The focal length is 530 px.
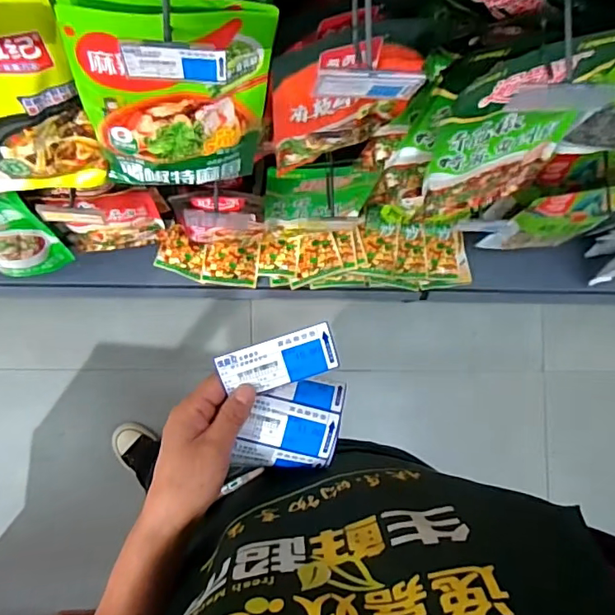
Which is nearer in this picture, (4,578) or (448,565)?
(448,565)

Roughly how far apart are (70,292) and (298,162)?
2.414 feet

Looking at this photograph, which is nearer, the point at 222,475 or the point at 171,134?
the point at 222,475

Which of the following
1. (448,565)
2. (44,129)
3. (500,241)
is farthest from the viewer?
(500,241)

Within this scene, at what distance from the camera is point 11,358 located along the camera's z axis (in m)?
1.186

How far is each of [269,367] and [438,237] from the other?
0.916 metres

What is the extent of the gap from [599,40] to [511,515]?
1.776 feet

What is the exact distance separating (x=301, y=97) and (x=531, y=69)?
245 millimetres

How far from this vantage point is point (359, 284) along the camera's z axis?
3.940ft

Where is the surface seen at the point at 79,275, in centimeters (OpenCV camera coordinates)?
(-52.9, -6.9, 120.7)

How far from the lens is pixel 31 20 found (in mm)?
517

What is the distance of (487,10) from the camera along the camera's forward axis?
25.77 inches

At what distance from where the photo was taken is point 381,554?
0.269 meters

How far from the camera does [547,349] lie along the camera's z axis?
144.3cm

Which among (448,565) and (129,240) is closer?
(448,565)

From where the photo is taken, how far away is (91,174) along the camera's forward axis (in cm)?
71.3

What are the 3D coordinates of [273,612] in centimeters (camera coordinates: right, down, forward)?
(-1.6, 14.7, 23.4)

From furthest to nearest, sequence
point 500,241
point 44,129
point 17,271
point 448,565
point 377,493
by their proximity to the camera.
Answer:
point 500,241 → point 17,271 → point 44,129 → point 377,493 → point 448,565

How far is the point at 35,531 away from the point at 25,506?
0.239 feet

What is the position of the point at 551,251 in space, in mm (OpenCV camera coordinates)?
(548, -116, 1259)

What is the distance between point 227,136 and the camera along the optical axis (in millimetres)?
665

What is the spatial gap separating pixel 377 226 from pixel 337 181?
0.254 metres

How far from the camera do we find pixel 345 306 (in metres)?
1.349
